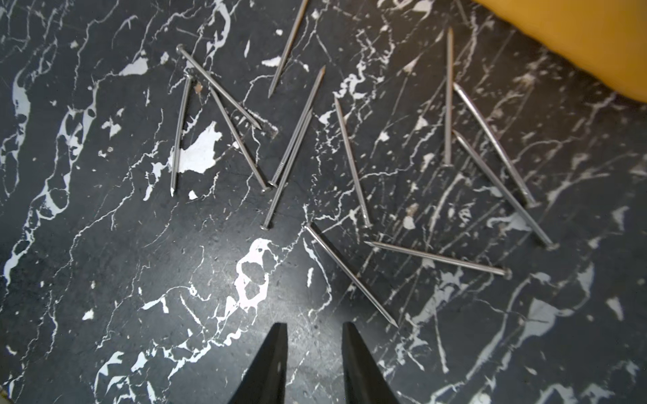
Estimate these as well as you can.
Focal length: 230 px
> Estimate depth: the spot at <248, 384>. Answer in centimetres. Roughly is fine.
6 centimetres
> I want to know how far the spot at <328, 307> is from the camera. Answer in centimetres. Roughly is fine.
14 centimetres
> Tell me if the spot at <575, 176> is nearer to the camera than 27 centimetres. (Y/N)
Y
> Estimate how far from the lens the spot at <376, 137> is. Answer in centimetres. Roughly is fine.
13 centimetres
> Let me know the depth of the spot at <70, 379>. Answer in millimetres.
158 millimetres
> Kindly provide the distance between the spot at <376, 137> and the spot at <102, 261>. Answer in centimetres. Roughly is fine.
20 centimetres
